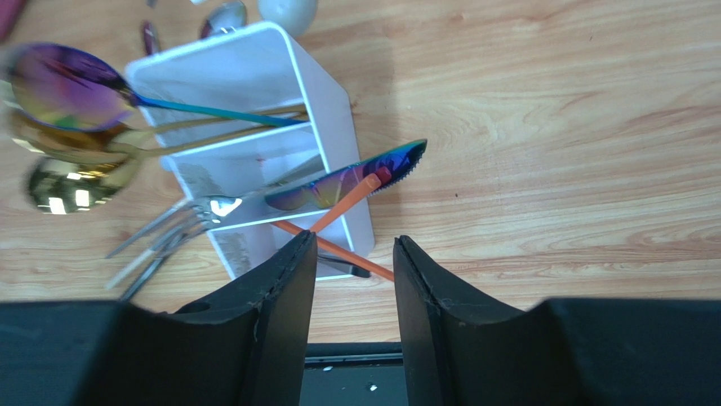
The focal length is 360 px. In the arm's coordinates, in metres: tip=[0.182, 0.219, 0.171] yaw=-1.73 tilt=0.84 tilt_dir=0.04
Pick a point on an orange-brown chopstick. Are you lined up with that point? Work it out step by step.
Orange-brown chopstick: pixel (356, 260)
Where the gripper would land if it went straight down: (399, 210)
Offset right in the image ≈ -0.018 m
Offset up in the image ≈ -0.025 m
Image right, in the arm's axes = (cos(yaw), sin(yaw)) = (cos(-1.73), sin(-1.73)) = (-0.159, -0.987)
Image up, in the arm's axes = (-sin(yaw), cos(yaw)) = (0.987, -0.159)
Move = offset right × image right + offset up × image up = -0.018 × (-0.159, -0.987) + (-0.025) × (0.987, -0.159) = (-0.022, 0.022) m
New position = tip + move = (0.182, 0.219) + (-0.022, 0.022) = (0.160, 0.241) m
Distance to move = √((-0.022)² + 0.022²) = 0.031 m
Lined up (within 0.02 m)? 0.031 ≥ 0.02, so no
